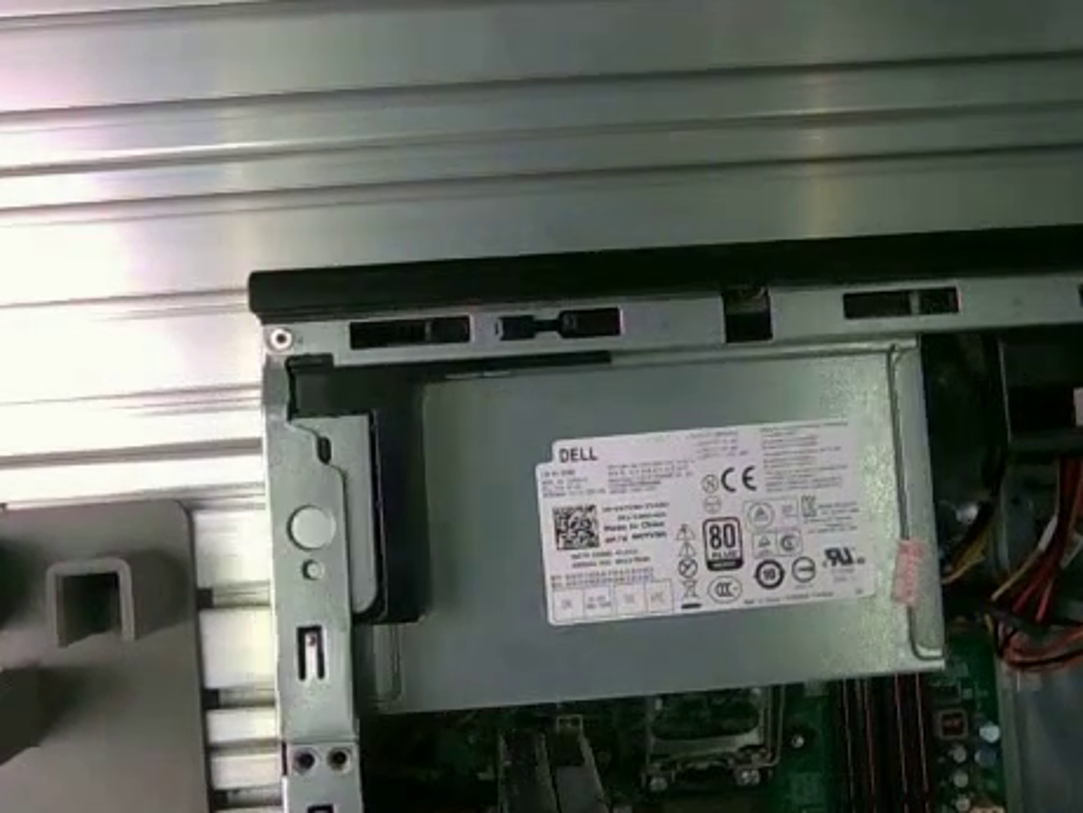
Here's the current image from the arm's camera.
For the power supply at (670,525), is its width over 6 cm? yes
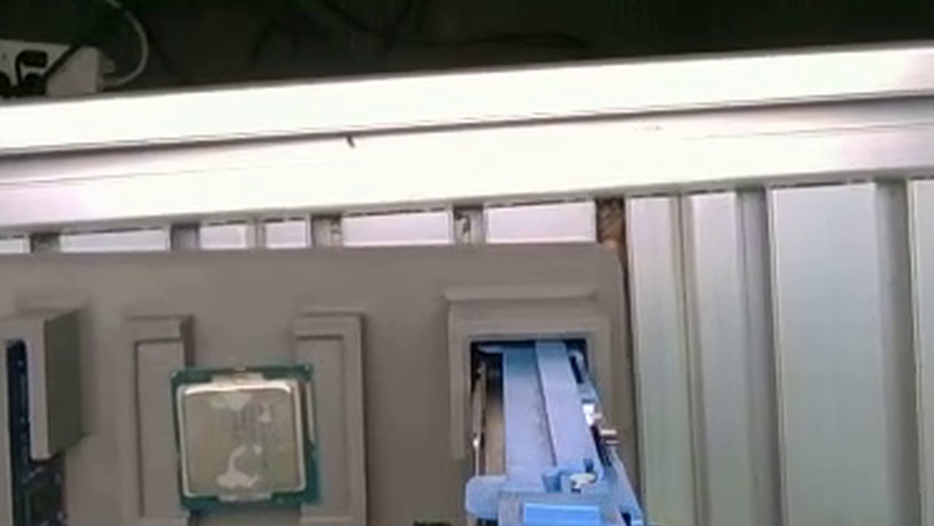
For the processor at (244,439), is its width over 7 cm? no
